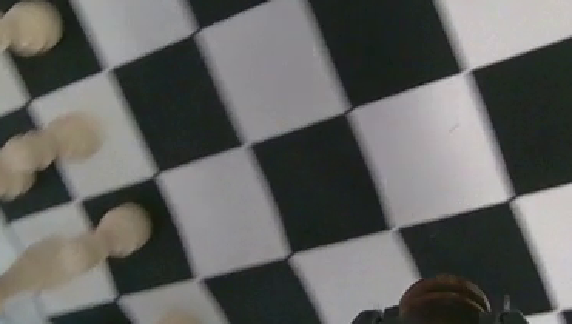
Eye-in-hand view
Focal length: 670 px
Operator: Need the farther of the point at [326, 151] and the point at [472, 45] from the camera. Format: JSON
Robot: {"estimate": "point at [326, 151]"}
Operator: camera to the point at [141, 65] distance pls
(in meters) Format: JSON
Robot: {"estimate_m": 0.221}
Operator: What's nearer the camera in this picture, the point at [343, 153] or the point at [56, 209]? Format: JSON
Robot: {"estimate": "point at [343, 153]"}
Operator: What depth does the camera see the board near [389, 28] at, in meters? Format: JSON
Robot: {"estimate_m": 0.178}
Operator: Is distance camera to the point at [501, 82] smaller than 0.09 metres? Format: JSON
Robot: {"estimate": false}
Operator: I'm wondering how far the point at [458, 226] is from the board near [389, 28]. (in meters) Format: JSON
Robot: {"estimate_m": 0.060}
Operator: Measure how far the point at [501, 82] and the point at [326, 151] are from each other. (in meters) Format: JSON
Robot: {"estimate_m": 0.057}
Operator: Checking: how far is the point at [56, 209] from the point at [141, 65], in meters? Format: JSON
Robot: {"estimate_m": 0.070}
